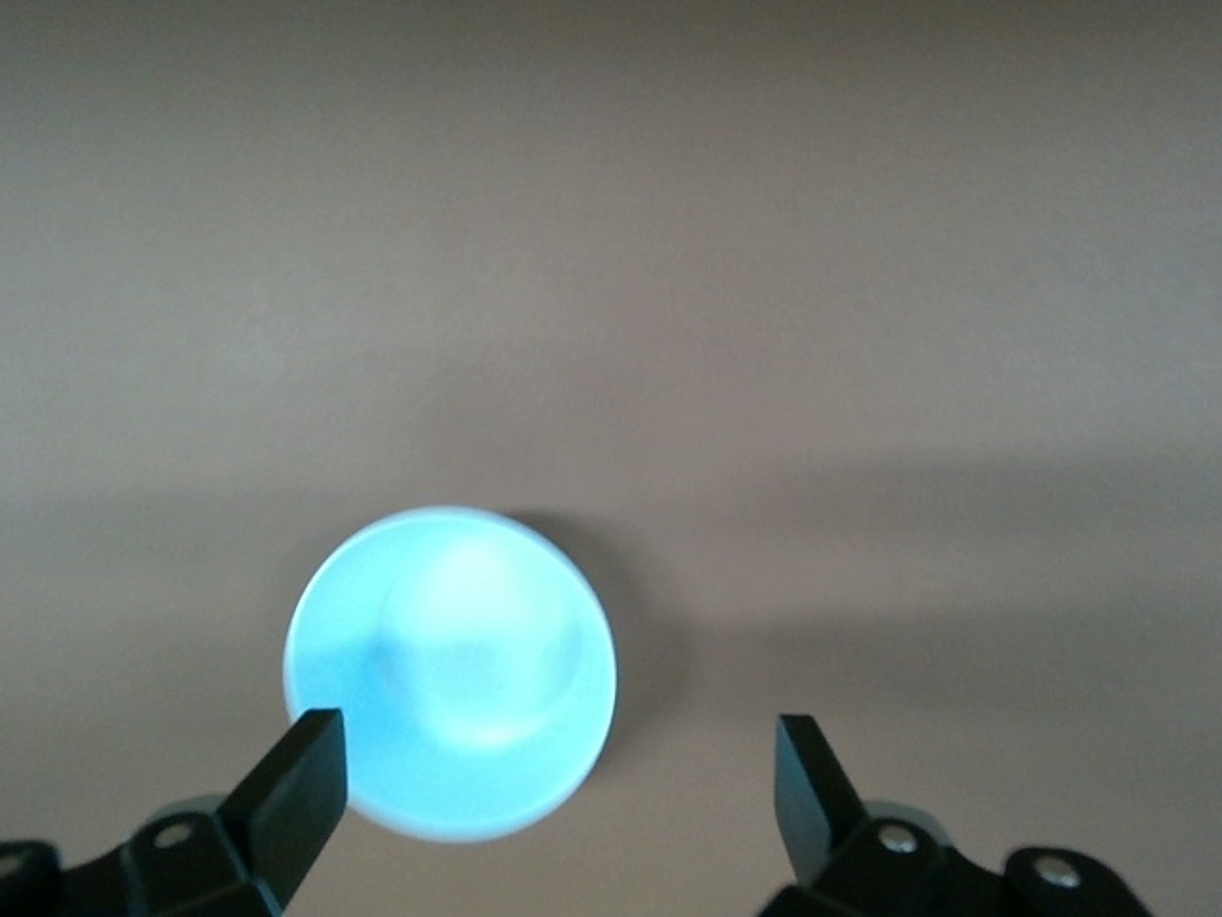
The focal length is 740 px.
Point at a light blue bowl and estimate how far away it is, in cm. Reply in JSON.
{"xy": [455, 639], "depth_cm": 30.1}
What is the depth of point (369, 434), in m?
0.306
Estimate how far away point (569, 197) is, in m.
0.293
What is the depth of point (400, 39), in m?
0.292
